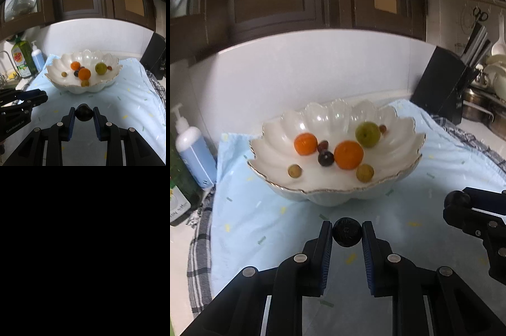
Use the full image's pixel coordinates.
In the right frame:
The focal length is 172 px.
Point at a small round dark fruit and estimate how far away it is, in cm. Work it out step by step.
Position in the image: (347, 236)
Endpoints: (347, 217), (347, 247)
Size in the image = 247 − 217 = 30 px
Real size ≈ 2.2 cm
Depth = focal length × real size / size in the image = 172 × 2.2 / 30 = 12.6 cm
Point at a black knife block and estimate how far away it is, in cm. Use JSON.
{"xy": [447, 85], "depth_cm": 35.3}
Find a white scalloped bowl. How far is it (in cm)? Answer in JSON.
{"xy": [402, 174], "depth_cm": 19.1}
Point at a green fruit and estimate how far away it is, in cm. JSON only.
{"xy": [367, 133], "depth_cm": 30.1}
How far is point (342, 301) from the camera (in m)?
0.146
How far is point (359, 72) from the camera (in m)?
0.379
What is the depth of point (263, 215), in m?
0.225
